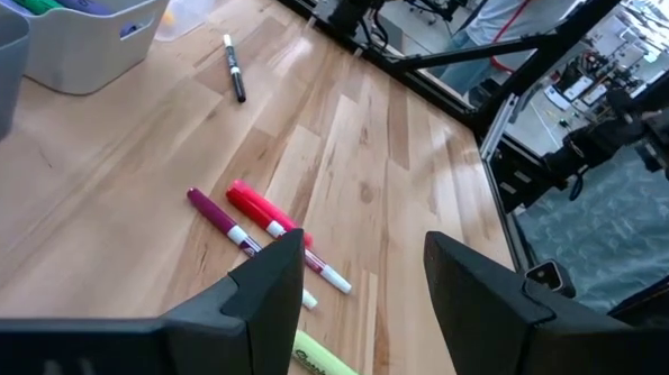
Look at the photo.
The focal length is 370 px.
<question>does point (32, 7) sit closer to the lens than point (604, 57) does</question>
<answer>yes</answer>
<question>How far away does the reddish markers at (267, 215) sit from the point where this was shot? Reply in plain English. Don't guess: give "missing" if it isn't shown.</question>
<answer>About 32.9cm from the camera.</answer>
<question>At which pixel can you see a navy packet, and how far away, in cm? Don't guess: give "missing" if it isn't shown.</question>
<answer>missing</answer>
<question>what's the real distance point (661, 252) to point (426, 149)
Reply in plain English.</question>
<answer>It comes to 233.3cm.</answer>
